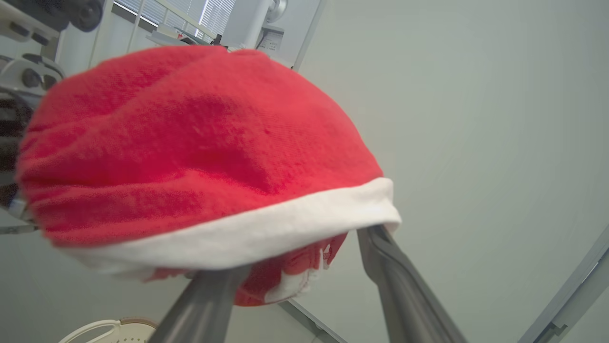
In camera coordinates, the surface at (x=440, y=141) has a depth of 62.2 cm.
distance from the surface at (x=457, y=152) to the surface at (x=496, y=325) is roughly 46.8 cm
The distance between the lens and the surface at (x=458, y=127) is 60.1 cm.
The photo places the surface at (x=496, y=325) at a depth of 59.1 cm.
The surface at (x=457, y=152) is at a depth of 60.9 cm.
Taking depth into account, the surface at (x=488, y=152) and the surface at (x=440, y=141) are 11.3 cm apart.
